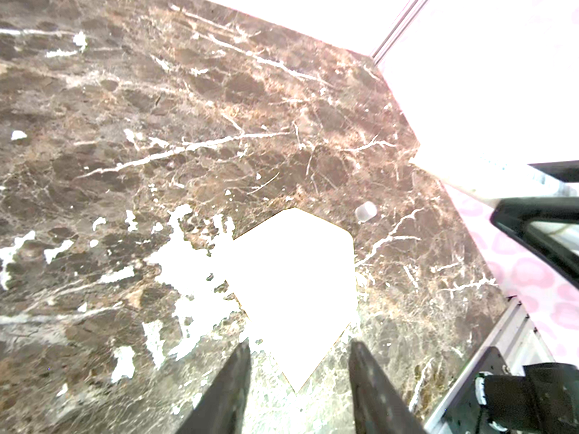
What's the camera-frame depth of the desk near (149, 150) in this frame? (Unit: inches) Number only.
11.1
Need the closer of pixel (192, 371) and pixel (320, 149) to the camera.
pixel (192, 371)
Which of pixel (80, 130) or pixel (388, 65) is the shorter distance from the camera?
pixel (80, 130)
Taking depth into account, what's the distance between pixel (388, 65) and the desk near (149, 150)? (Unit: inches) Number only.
29.4
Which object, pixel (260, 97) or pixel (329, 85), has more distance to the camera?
pixel (329, 85)
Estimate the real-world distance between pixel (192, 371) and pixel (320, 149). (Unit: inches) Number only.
13.6
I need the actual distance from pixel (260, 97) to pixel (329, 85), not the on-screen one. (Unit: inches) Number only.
8.1
